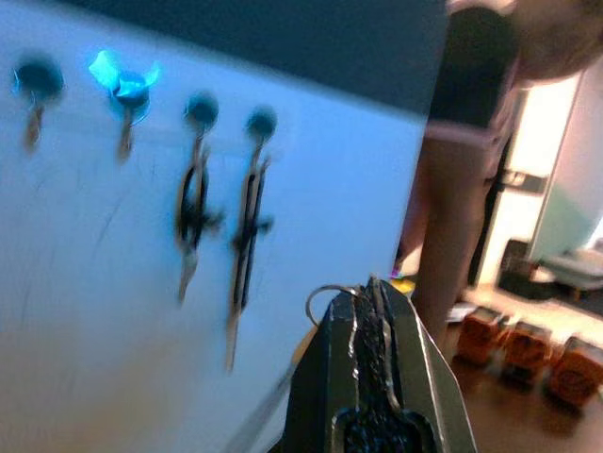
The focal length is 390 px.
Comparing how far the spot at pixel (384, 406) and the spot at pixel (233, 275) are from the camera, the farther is the spot at pixel (233, 275).
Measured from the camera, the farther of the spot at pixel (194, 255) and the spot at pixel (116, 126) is the spot at pixel (194, 255).
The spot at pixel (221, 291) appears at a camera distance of 0.247 meters.
